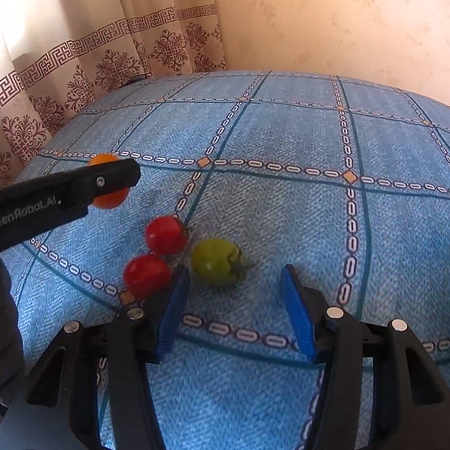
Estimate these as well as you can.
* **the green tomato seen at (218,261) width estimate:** 3.0 cm
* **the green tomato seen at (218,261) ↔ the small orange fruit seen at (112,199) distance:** 7.8 cm
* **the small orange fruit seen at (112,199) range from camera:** 12.8 cm
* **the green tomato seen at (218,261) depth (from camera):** 11.4 cm
